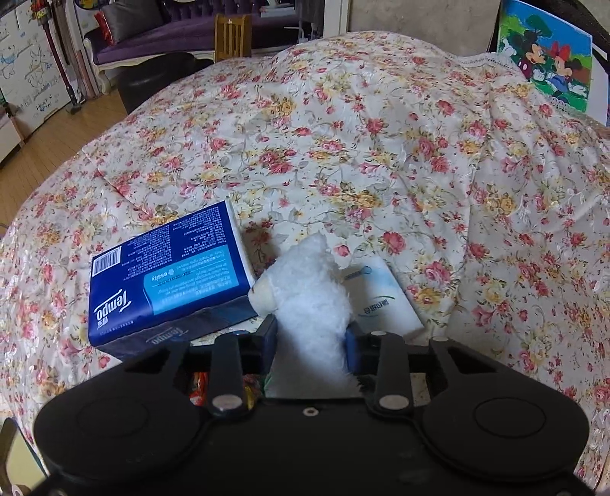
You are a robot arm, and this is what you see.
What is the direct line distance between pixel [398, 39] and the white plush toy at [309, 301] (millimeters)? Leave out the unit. 590
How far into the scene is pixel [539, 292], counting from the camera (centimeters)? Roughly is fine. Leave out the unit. 25
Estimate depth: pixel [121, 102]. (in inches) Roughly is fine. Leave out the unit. 53
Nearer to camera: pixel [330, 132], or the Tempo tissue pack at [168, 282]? Tempo tissue pack at [168, 282]
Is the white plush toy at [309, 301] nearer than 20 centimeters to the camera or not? Yes.
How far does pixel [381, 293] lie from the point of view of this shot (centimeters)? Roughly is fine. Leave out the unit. 21
